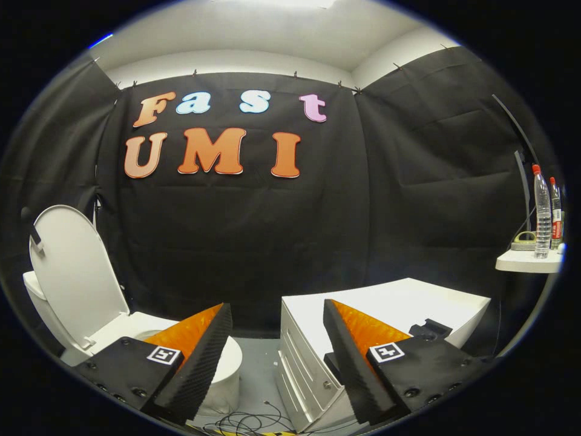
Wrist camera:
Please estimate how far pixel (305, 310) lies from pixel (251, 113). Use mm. Approximately 1251 mm
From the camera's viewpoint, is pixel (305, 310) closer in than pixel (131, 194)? Yes
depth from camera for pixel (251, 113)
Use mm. Approximately 1090 mm
